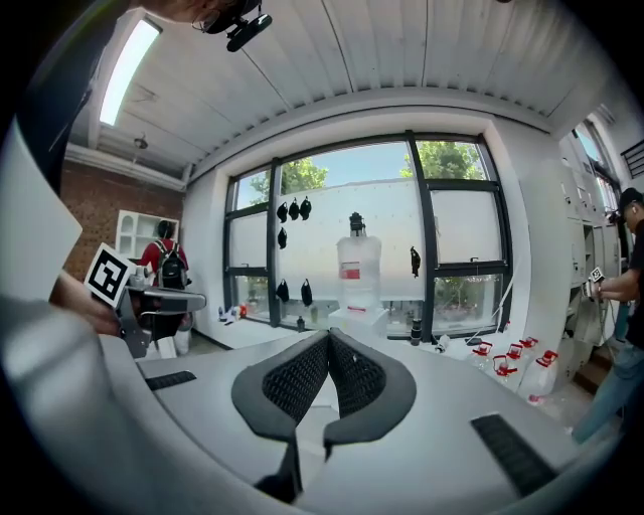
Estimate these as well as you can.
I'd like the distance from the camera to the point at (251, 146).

5.4 ft

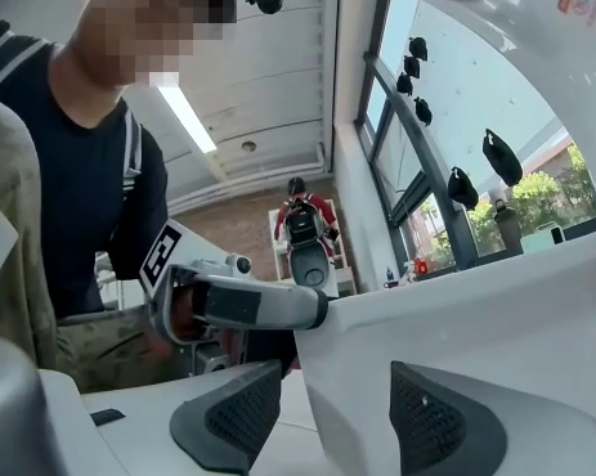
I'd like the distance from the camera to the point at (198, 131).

7.5 ft

